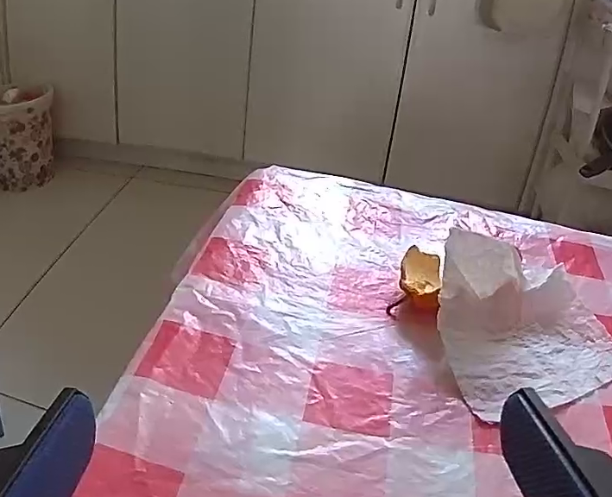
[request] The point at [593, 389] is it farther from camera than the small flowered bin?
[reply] no
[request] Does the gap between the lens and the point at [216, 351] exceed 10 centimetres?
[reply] yes
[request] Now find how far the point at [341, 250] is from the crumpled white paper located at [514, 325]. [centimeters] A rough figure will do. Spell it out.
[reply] sixteen centimetres
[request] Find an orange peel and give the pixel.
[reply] [419, 279]
